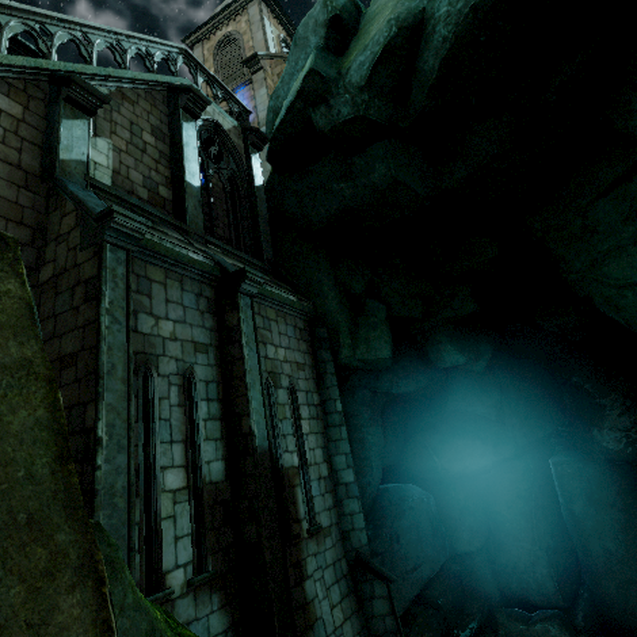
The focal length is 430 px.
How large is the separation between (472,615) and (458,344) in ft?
33.7

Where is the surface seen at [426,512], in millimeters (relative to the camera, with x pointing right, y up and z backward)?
(3731, -6818, -16724)

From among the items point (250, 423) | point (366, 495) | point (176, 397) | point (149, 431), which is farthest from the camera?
point (366, 495)

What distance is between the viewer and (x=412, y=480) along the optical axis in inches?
721

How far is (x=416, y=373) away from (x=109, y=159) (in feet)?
35.0

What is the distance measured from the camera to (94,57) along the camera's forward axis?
853 centimetres

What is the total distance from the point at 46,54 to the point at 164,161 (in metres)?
3.17

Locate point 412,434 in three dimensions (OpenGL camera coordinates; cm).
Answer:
(336, -415, -1688)

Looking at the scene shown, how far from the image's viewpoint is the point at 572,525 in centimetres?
1668

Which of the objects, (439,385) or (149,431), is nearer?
(149,431)

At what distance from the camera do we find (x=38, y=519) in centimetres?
153

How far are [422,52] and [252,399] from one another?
745cm

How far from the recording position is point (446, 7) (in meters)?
7.52

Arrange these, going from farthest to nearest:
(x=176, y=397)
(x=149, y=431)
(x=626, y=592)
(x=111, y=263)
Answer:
1. (x=626, y=592)
2. (x=176, y=397)
3. (x=149, y=431)
4. (x=111, y=263)

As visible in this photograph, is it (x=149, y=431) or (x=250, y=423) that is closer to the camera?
(x=149, y=431)

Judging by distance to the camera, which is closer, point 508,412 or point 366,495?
point 366,495

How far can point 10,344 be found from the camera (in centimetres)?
186

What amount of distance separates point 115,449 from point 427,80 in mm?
8356

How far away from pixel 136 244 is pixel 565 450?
17.2m

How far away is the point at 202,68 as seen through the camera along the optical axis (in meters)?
12.6

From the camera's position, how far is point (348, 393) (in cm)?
1281

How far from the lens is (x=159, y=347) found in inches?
275

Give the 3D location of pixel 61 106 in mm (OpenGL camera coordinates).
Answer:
(-4611, 3803, -7037)
